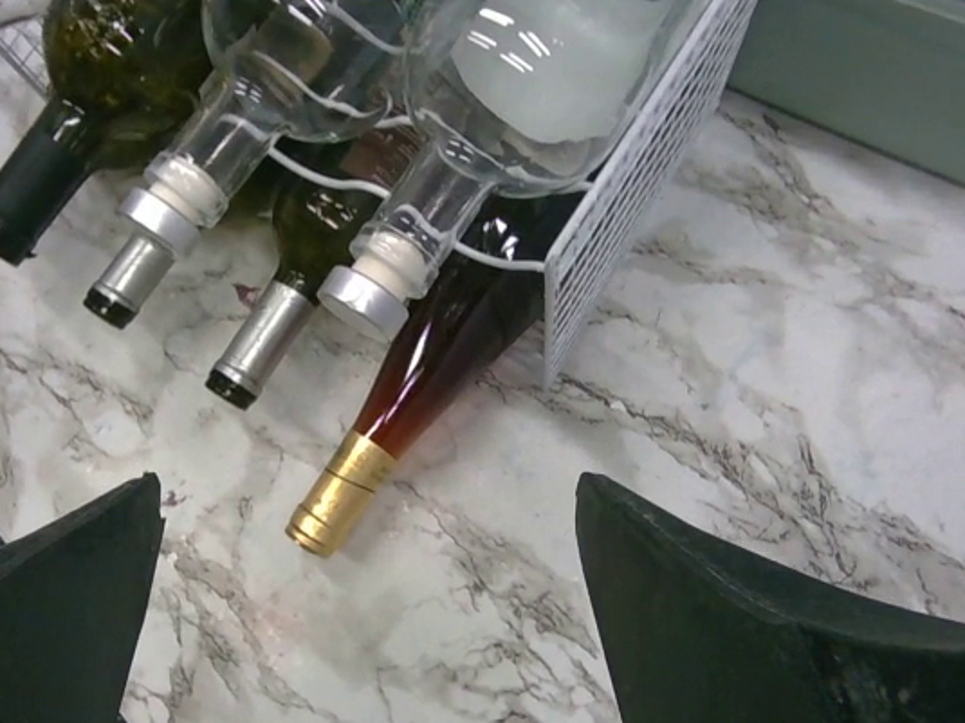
Reading the picture upward from its lower edge, which comes last, the gold cap seen at (329, 512) or the grey cap seen at (354, 296)? Answer: the grey cap
If a horizontal line swept down the image from its top edge, which would it touch first, the gold cap seen at (329, 512) or the grey cap seen at (354, 296)? Answer: the grey cap
If the camera had to dodge the green bottle seen at (318, 222), which way should it dodge, left or right? Answer: right
